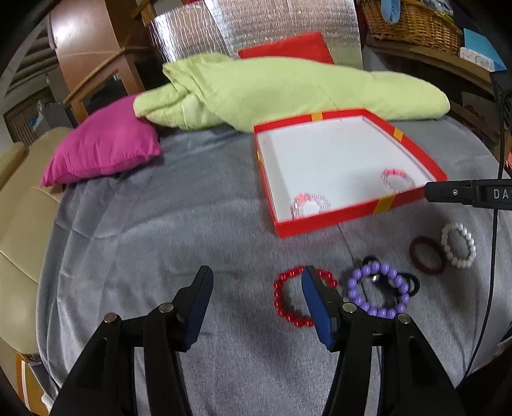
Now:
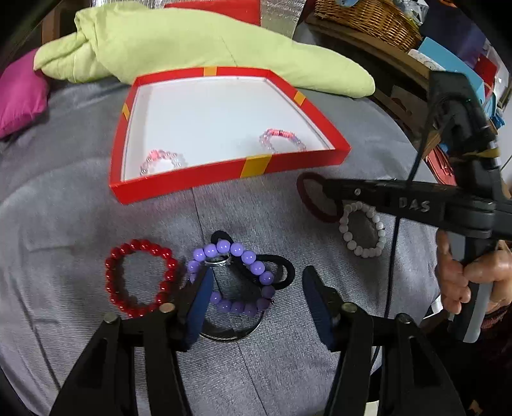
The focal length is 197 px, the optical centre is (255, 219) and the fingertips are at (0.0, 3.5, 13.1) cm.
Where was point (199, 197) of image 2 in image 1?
[345, 231]
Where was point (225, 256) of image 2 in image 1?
[374, 274]
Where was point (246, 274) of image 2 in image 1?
[387, 287]
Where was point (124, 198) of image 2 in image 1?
[284, 233]
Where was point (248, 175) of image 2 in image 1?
[378, 211]
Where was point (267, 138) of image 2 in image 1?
[385, 178]
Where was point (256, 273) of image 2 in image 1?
[397, 285]
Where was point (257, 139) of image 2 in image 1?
[378, 179]
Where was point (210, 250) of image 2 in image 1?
[365, 269]
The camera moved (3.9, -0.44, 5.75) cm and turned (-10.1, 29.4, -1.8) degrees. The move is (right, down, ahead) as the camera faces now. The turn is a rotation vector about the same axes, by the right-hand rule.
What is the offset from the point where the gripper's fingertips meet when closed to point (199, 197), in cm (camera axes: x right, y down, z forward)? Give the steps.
Match in image 1: (345, 231)
Lens distortion: too large to triangulate
Depth ≈ 17.2 cm
Right of the camera ≈ -5.1 cm
Down from the camera ≈ -2.0 cm
Offset = (right, down, depth) - fingertips = (-5.1, -2.0, 17.2) - (0.0, 3.5, 13.1) = (-5.1, -5.5, 4.1) cm
Is that point where the fingertips would close? no
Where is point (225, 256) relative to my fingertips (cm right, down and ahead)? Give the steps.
Match in image 1: (374, 274)
Lens distortion: too large to triangulate
Depth ≈ 13.3 cm
Right of the camera = (x - centre x) · depth / focal length = (225 - 255) · 13.3 / 197 = -2.0 cm
Down from the camera = (y - centre y) · depth / focal length = (256 - 219) · 13.3 / 197 = 2.5 cm
Offset = (right, down, depth) - fingertips = (-2.0, 2.5, 13.3) - (0.0, 3.5, 13.1) = (-2.0, -1.0, 0.2) cm
Is that point where the fingertips would close? maybe
